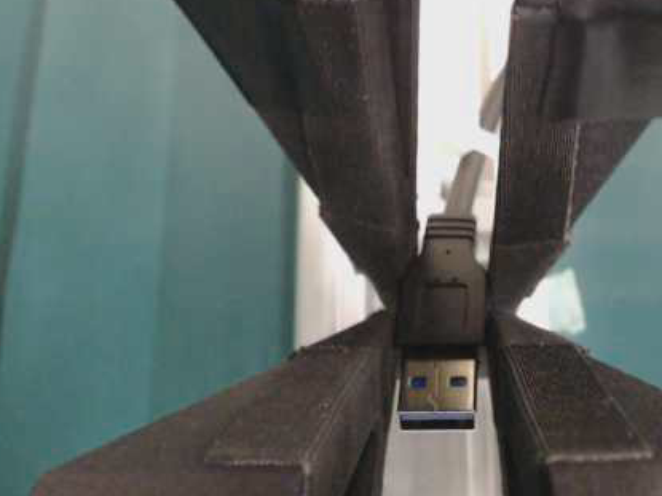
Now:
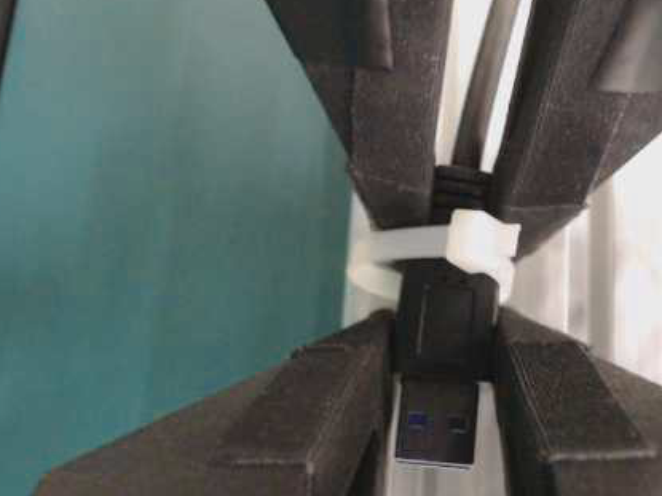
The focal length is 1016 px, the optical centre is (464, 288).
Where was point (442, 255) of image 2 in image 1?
moved
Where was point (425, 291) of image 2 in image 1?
moved
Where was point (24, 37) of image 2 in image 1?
[0, 424]
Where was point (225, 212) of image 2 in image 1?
out of view
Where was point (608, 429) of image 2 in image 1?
on the gripper
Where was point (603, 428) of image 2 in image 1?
on the gripper
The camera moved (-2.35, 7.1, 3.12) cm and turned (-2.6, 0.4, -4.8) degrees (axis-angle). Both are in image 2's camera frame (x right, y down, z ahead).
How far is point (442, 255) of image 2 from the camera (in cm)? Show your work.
Match in image 1: it moved, so can't triangulate
Estimated depth ≈ 16.0 cm
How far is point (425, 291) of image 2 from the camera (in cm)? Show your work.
Match in image 1: it moved, so can't triangulate
Estimated depth ≈ 16.1 cm
